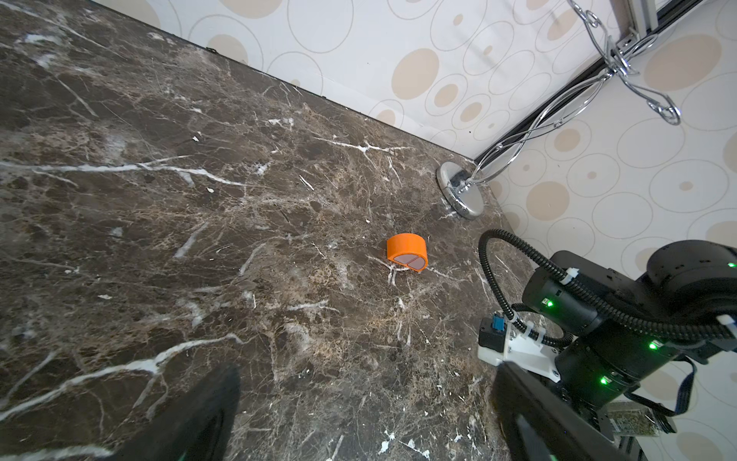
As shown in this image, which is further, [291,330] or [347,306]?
[347,306]

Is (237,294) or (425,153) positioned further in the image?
(425,153)

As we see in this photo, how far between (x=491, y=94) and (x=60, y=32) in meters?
0.75

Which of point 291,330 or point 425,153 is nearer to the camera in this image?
point 291,330

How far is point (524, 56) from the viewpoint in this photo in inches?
22.65

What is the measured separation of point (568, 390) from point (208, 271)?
39.4cm

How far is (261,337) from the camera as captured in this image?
234mm

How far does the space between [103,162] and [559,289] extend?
0.44m

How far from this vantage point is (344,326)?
28.7cm

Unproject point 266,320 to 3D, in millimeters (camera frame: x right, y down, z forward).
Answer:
(-92, 79, 243)

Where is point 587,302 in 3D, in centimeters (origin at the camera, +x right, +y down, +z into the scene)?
(21.8, 6.5, 25.1)

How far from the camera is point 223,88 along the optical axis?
34.2 centimetres

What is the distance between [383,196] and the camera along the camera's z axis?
444mm

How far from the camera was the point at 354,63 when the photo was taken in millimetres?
480

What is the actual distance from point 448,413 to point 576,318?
178 mm

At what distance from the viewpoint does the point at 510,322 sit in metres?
0.34

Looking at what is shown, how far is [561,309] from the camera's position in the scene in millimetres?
266

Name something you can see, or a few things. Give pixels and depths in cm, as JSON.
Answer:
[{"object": "orange dome", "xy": [406, 252], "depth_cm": 36.5}]
